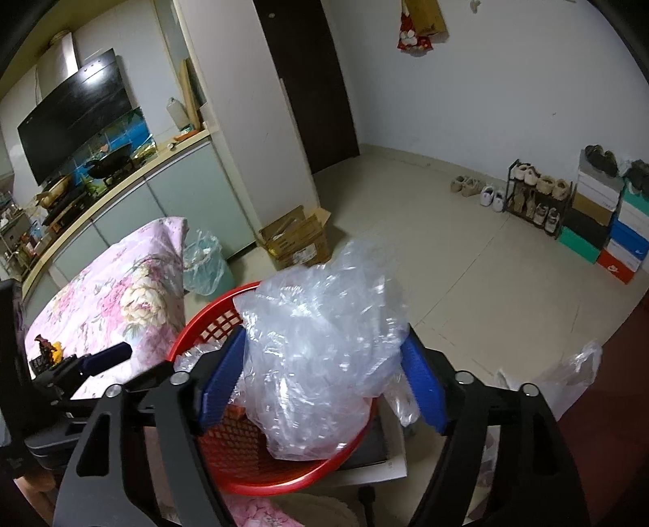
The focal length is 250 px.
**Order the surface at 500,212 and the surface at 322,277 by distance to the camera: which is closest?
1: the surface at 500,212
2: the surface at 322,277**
2

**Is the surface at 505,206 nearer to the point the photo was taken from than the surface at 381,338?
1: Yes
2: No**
2

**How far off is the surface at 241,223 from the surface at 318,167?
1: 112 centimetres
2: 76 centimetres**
1

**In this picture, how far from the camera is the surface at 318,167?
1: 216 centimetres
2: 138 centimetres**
1

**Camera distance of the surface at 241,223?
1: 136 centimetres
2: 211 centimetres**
1

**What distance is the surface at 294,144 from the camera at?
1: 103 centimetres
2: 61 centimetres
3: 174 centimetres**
1

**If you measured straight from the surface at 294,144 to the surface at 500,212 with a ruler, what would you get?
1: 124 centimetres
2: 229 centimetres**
1

